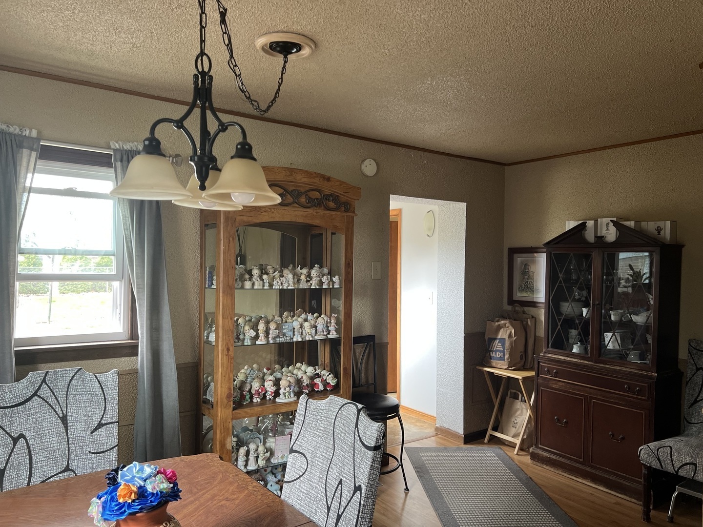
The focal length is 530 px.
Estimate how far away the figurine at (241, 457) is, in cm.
300.1
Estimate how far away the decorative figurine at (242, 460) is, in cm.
300.1
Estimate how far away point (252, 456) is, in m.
3.008
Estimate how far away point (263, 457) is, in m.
3.030
